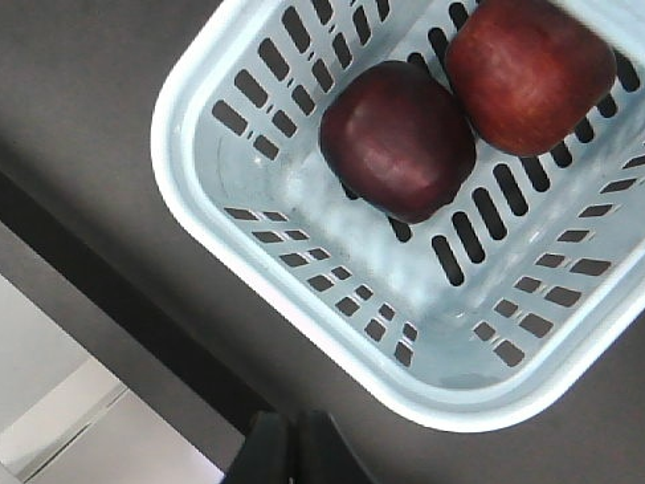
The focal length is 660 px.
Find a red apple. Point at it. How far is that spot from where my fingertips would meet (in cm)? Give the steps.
Where the fingertips would meet: at (291, 460), depth ≈ 12.0 cm
Red apple: at (396, 138), depth ≈ 33.5 cm
Ahead = object depth - fingertip depth = 33.5 - 12.0 = 21.5 cm
Right of the fingertips ≈ 5.4 cm
Down from the fingertips ≈ -11.1 cm
Distance = sqrt(ahead^2 + right^2 + down^2) = sqrt(21.5^2 + 5.4^2 + (-11.1)^2) = 24.8 cm
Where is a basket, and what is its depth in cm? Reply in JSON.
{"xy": [469, 314], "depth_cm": 38.5}
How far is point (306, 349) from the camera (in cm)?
40.4
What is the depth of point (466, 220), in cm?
38.7
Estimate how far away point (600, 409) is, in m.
0.375
